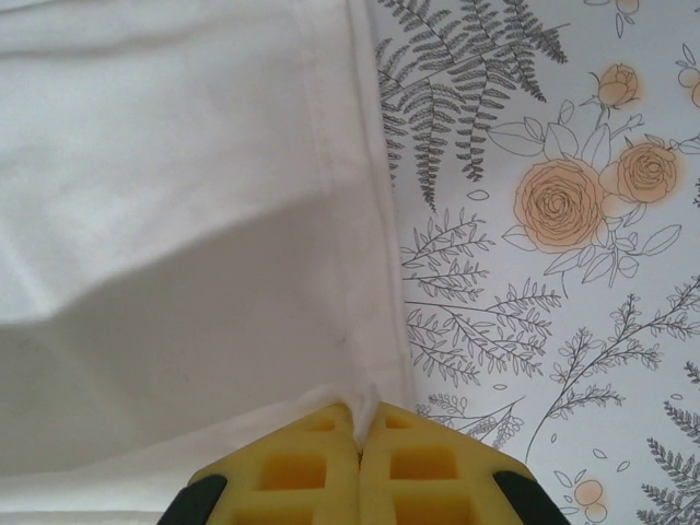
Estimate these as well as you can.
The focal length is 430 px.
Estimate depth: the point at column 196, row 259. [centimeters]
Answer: 18.2
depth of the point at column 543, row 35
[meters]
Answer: 0.183
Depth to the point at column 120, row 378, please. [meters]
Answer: 0.183
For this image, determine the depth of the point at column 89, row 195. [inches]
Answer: 7.1
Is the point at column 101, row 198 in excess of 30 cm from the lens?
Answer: No
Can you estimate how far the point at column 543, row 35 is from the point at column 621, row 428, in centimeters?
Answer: 17.6
